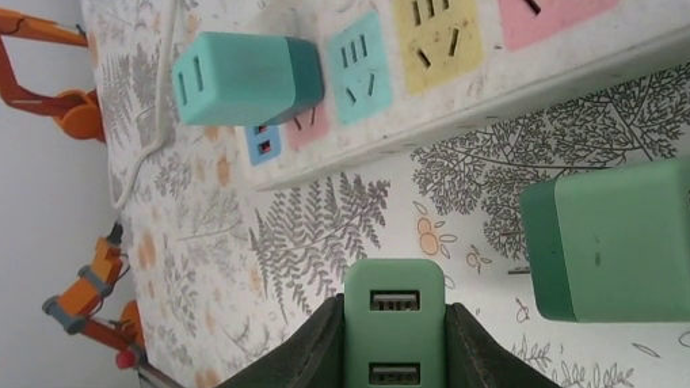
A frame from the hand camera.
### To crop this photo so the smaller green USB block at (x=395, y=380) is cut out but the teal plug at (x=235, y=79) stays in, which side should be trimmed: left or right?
right

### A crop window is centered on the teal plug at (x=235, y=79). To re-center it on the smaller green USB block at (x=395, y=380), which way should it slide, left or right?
right

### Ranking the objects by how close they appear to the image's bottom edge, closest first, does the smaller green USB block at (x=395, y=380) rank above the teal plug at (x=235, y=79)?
yes

